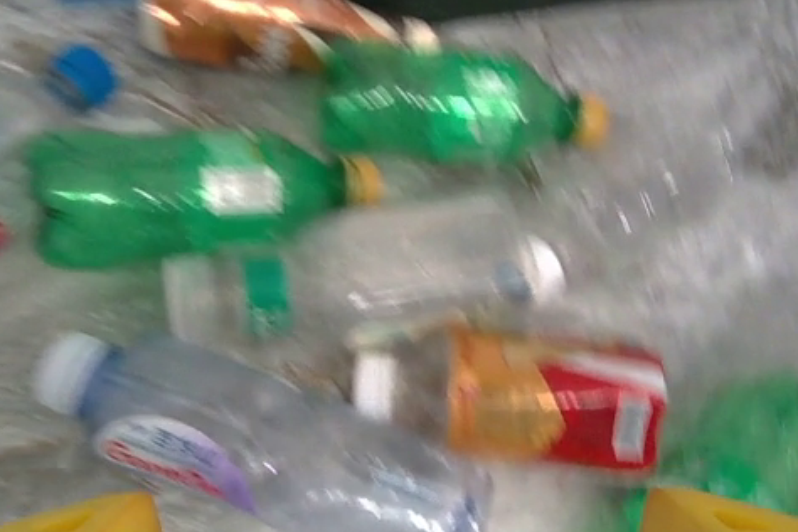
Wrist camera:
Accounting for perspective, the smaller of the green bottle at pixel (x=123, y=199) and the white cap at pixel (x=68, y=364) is the white cap.
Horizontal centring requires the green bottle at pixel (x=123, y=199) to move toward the right.
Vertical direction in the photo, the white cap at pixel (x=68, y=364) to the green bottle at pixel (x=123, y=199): up.
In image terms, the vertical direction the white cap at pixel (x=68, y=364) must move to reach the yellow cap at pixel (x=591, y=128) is up.
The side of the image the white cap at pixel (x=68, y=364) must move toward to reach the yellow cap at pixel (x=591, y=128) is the right.
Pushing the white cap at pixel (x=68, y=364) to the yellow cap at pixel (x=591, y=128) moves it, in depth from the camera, farther
